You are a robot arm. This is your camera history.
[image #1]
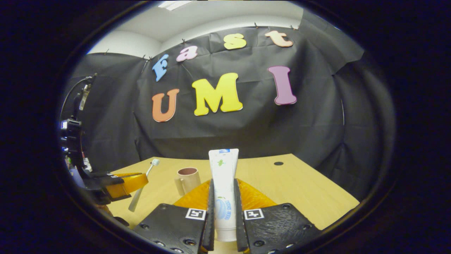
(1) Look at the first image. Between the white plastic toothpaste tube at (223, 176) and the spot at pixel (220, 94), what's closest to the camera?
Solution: Should be the white plastic toothpaste tube at (223, 176).
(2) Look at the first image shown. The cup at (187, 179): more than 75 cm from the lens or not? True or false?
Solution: false
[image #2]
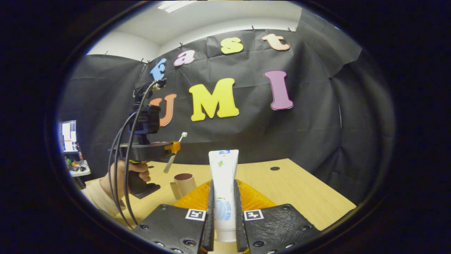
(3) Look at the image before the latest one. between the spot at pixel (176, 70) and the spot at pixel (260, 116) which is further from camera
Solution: The spot at pixel (176, 70) is the farther one.
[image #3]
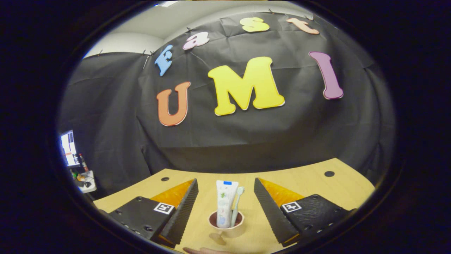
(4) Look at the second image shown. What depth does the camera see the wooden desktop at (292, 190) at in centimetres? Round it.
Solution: Looks like 32 cm.
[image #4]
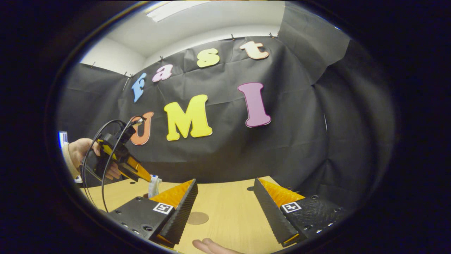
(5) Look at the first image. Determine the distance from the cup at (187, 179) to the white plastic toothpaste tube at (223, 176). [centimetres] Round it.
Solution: Roughly 28 cm.
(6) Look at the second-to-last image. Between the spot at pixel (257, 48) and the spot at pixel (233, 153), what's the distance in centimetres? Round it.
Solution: The distance is about 70 cm.
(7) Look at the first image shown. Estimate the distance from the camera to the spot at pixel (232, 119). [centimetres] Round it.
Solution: I'd estimate 77 cm.
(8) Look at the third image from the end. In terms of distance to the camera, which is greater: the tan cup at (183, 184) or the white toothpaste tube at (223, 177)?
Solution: The tan cup is more distant.
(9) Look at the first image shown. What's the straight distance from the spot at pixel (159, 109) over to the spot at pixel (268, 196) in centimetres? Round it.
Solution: Somewhere around 109 cm.
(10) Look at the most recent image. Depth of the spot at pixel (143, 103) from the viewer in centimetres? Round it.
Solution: 85 cm from the camera.
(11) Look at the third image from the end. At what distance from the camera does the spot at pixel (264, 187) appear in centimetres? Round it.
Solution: Estimated at 41 cm.
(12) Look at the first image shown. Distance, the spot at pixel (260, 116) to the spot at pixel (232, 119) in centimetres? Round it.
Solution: That's roughly 19 cm.
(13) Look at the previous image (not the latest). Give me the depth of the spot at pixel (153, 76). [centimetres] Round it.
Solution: The camera is 79 cm from the spot at pixel (153, 76).
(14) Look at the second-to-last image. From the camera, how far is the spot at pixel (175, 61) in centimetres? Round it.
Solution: Close to 69 cm.
